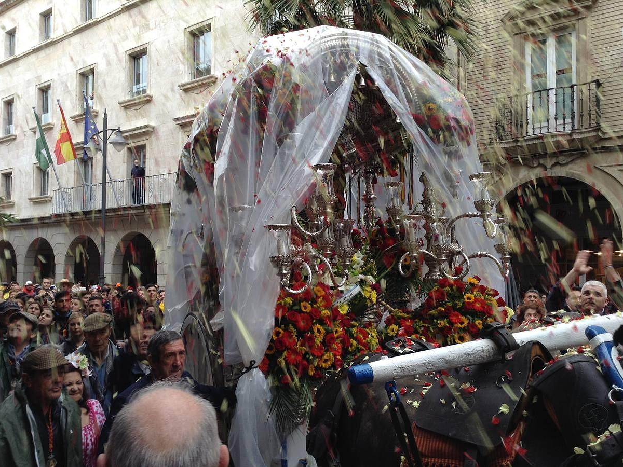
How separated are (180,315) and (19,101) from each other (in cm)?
2365

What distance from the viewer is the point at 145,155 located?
19.9m

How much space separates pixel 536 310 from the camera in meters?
6.05

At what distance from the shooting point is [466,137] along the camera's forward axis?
5075 millimetres

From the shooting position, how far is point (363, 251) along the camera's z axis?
599 centimetres

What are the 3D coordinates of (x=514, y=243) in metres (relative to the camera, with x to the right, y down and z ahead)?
(4.68, 0.23, 14.10)

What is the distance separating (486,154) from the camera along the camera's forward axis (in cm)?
1371

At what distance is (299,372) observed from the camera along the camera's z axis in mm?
4297

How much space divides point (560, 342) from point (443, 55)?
29.3 ft

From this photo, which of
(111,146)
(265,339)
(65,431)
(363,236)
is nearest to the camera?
(65,431)

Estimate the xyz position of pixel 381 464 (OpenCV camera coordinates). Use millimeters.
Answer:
(337, 1113, 2951)

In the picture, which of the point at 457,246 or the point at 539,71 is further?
the point at 539,71

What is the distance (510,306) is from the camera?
7123 millimetres

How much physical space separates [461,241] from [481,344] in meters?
3.00

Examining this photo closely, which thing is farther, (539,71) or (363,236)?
(539,71)

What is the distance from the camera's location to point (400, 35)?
931 centimetres

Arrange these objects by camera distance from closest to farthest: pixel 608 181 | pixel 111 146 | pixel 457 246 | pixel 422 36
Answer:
pixel 457 246 < pixel 422 36 < pixel 608 181 < pixel 111 146

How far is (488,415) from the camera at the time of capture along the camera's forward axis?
231cm

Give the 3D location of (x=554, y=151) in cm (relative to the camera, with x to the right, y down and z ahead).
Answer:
(501, -170, 1262)

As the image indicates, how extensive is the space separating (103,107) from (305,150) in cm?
1874

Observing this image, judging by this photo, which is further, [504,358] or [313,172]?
[313,172]

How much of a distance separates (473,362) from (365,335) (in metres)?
2.30

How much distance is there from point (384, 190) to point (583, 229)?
8.33 m
